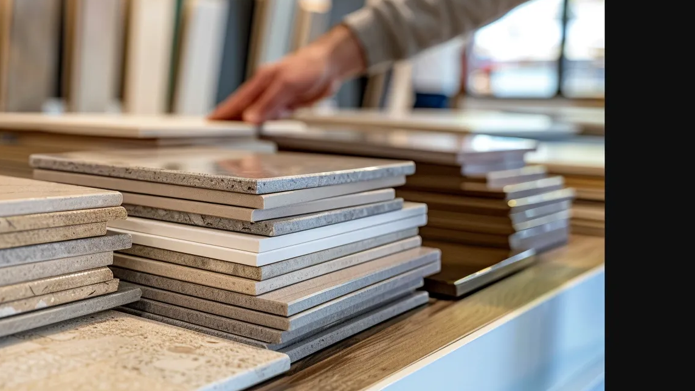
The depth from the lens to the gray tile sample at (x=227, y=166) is 0.760 metres.
